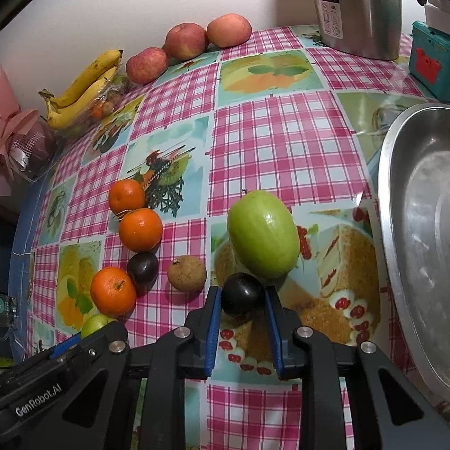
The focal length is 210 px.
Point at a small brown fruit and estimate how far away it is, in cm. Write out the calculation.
Location: (186, 273)
Edge pixels: (167, 269), (206, 277)
Apparent size = sqrt((206 - 167)^2 + (277 - 269)^2) = 40 px
Physical size: about 2.6 cm
Depth = focal length * physical size / apparent size = 210 * 2.6 / 40 = 13.7 cm
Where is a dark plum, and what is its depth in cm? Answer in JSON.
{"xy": [142, 267], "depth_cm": 14.2}
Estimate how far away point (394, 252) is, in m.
0.084
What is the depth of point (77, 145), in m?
0.296
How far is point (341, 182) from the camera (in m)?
0.134
